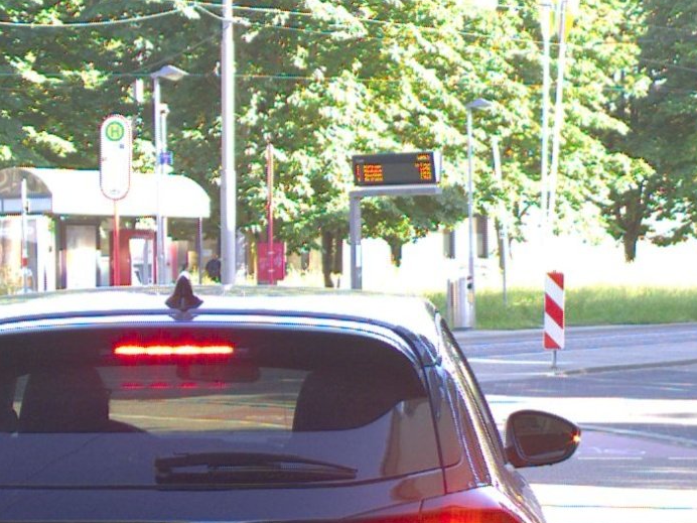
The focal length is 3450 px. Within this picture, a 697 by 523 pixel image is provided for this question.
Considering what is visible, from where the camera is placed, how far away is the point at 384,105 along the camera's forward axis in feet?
250

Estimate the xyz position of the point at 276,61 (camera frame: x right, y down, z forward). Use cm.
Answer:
(-157, -433, 7543)

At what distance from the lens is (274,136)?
2986 inches

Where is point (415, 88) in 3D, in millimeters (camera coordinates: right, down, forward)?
(1532, -3947, 79391)

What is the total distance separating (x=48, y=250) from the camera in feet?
195

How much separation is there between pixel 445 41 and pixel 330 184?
435 cm

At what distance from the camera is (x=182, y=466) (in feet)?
23.1

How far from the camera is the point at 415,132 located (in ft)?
256

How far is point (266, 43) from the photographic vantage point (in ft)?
217

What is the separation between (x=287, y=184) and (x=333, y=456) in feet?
225

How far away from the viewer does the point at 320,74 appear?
78175 mm

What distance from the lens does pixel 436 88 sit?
77528mm

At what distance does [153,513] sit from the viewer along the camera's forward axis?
6941 mm

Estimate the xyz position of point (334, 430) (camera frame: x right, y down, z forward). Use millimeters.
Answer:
(-28, 348, 7146)
